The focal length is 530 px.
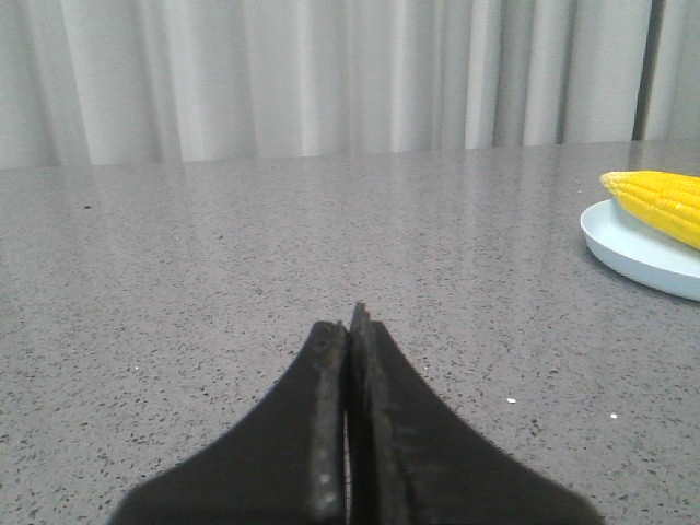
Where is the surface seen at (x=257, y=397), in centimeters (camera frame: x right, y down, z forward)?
(-4.5, 7.7, 26.1)

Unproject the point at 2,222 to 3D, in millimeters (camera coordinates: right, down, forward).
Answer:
(-346, -16, 538)

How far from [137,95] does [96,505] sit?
25.07 inches

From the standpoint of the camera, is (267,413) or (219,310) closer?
(267,413)

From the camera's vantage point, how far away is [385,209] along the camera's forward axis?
0.53 m

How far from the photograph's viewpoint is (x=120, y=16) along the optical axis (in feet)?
2.29

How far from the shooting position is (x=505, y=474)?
0.07 meters

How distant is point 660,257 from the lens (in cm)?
38.7

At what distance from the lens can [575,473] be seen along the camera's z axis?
0.21 m

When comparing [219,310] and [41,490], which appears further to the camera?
[219,310]

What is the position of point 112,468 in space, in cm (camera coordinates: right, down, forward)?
(-9.8, 9.5, 22.2)

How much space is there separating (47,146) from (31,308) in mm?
490

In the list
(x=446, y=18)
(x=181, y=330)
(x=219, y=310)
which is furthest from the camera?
(x=446, y=18)

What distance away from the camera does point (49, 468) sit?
0.734 ft

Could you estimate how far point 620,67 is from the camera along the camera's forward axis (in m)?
0.75

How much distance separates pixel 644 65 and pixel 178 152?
2.205ft

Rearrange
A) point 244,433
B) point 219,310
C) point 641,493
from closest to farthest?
point 244,433 → point 641,493 → point 219,310

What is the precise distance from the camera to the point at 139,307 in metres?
0.35

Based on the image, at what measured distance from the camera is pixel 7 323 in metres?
0.34

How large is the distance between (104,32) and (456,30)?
1.525 feet

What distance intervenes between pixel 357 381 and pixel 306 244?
34.2 centimetres

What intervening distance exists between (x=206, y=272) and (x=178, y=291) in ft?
0.10

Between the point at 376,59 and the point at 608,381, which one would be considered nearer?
the point at 608,381
